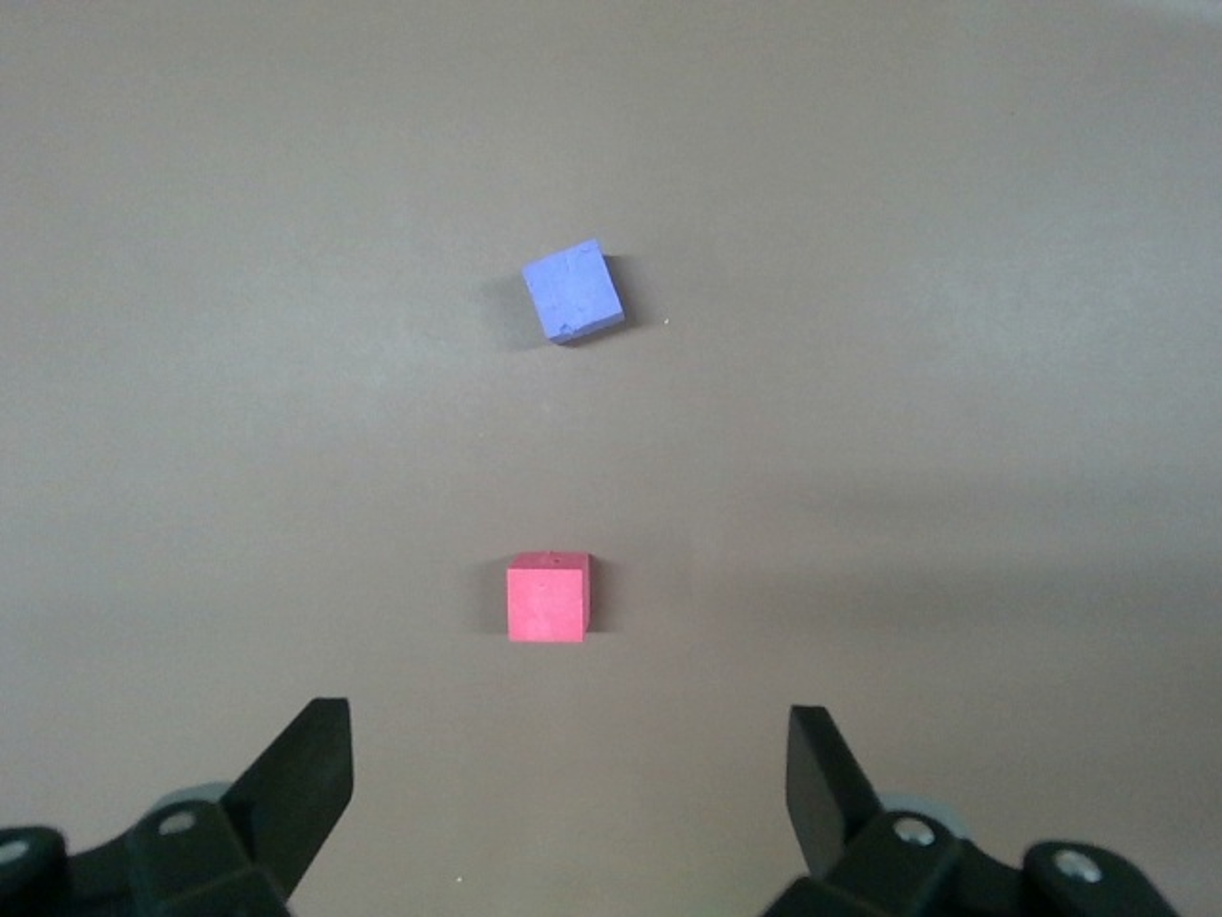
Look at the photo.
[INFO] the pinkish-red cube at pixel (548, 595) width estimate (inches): 2.6
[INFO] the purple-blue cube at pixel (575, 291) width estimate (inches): 2.4
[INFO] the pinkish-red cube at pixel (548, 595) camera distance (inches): 22.9
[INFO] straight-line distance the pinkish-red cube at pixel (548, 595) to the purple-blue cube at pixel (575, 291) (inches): 9.3
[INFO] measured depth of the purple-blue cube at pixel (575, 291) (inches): 22.0
